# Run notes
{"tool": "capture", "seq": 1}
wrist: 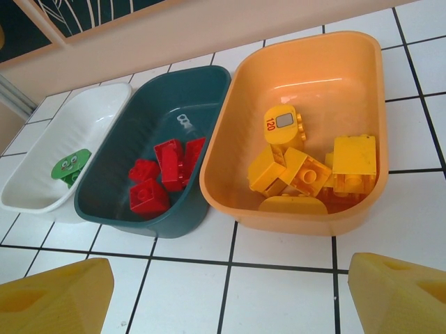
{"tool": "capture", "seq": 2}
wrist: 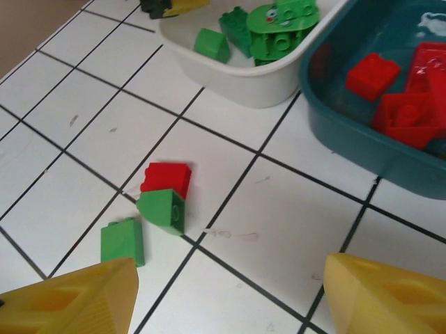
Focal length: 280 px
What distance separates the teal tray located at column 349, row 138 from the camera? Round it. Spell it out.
eight inches
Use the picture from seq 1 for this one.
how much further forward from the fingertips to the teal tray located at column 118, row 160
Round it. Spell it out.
eleven inches
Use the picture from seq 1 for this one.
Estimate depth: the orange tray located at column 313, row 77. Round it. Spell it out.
fifteen inches
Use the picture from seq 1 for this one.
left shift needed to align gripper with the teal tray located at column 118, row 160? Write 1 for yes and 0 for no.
1
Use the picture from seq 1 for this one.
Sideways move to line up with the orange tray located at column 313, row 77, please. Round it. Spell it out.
right by five inches
